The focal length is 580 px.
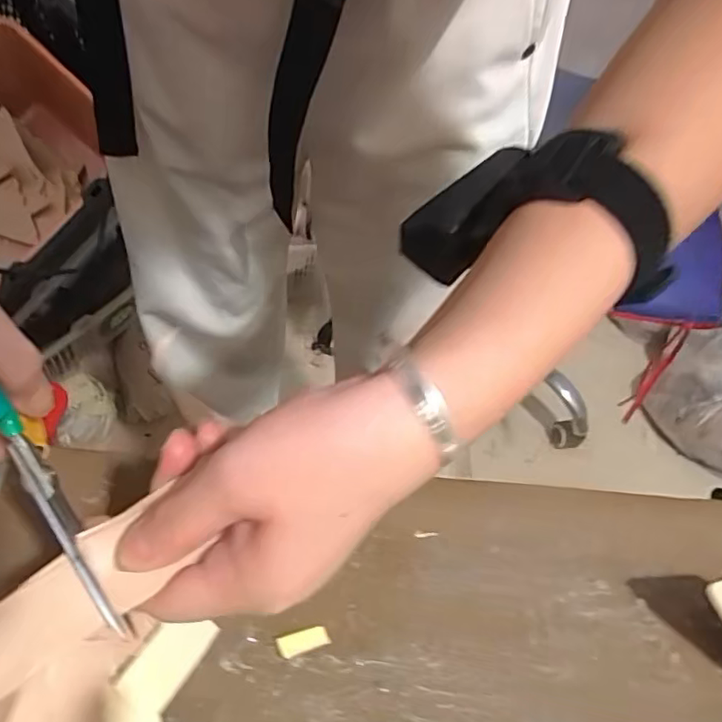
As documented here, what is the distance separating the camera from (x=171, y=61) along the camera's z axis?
445 millimetres

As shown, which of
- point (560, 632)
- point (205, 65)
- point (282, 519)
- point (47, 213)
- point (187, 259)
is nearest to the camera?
point (282, 519)

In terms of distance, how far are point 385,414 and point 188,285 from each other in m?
0.494

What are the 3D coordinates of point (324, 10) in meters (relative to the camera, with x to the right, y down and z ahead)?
(-0.026, -0.203, 0.375)

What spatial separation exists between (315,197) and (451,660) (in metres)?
0.433

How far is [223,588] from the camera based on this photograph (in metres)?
0.187

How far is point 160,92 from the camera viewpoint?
1.561ft

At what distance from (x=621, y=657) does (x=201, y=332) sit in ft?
1.824

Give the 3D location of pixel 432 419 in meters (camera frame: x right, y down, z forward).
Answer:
(0.022, 0.020, 0.190)

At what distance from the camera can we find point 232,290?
2.112 ft

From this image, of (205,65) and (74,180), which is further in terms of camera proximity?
(74,180)

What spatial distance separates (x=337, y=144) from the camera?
0.489 m

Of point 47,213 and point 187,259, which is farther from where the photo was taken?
point 47,213

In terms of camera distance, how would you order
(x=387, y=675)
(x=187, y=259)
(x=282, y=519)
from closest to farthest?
(x=282, y=519) < (x=387, y=675) < (x=187, y=259)

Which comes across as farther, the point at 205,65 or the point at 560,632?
the point at 205,65

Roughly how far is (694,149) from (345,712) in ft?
0.852

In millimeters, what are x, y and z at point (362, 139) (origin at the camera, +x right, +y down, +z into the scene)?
(-4, -166, 481)

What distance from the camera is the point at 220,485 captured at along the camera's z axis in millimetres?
178

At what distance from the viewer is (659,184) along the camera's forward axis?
0.230m

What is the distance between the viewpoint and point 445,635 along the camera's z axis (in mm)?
272

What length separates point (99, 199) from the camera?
0.786 meters

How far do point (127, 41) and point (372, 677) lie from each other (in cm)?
49.1

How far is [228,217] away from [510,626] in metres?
0.442
